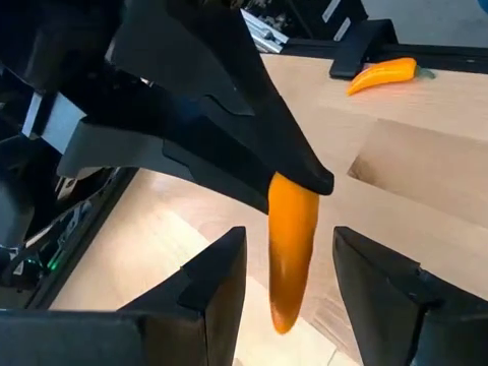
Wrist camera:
how wide the pepper is?

Approx. 1.3 centimeters

What length does the pepper have?

Approx. 4.4 centimeters

